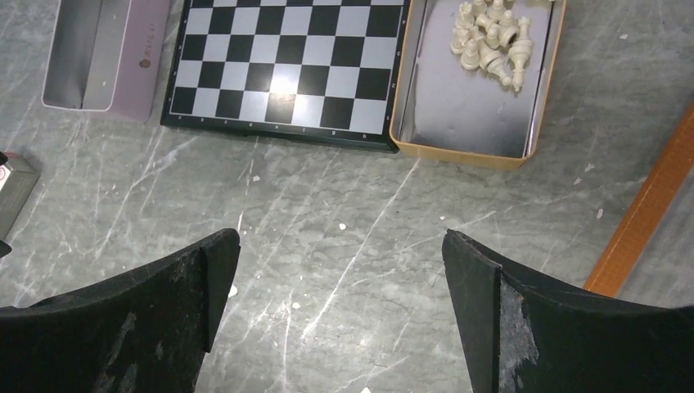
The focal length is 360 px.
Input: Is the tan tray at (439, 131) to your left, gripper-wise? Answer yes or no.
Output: no
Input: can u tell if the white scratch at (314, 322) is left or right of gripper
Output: left
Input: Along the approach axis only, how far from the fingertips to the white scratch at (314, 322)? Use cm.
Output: 5.0cm
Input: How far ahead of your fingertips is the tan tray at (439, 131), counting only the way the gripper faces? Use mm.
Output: 182mm
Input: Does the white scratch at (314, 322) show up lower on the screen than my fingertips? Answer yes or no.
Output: yes
